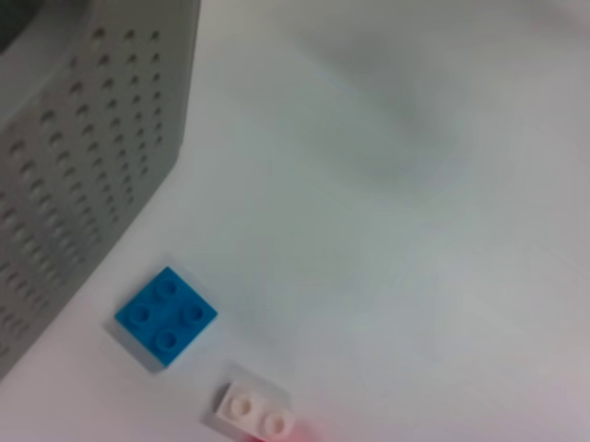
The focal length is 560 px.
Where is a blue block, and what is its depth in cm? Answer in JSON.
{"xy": [167, 315], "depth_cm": 24.1}
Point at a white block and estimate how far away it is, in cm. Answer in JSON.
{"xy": [244, 409], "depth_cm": 23.6}
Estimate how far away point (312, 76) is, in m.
0.308
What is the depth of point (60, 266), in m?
0.198
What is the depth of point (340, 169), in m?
0.292
